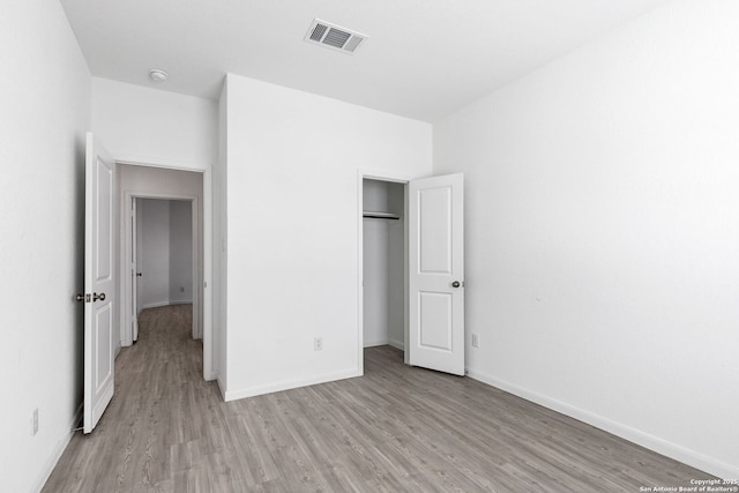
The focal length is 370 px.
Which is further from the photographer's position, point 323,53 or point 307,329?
point 307,329

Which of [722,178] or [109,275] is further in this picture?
[109,275]

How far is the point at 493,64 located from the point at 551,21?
1.91 feet

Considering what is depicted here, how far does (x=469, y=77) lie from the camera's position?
10.6 ft

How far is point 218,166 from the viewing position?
3.66 meters

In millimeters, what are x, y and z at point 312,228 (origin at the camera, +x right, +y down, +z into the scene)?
(-545, -176, 3510)

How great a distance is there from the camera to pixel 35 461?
6.05 feet

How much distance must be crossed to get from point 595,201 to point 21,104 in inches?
135

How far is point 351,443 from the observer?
7.79 ft

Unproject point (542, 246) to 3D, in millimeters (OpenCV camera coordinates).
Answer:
(1430, 0, 3047)

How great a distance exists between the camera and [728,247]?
2.03m

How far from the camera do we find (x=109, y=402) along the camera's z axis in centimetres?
297

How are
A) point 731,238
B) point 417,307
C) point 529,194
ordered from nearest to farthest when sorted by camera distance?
point 731,238, point 529,194, point 417,307

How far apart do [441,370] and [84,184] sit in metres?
3.58

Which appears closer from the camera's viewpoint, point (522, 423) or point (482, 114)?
point (522, 423)

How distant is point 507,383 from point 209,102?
12.9ft

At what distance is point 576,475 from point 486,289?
1.76 m

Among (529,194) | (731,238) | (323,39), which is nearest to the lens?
(731,238)

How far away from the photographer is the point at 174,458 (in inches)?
86.0

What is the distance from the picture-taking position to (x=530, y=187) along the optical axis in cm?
315

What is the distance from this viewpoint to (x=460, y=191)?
3717 millimetres

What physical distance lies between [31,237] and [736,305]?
3.70 meters

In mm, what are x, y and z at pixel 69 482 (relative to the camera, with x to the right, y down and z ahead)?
(-1597, 1255, 1960)
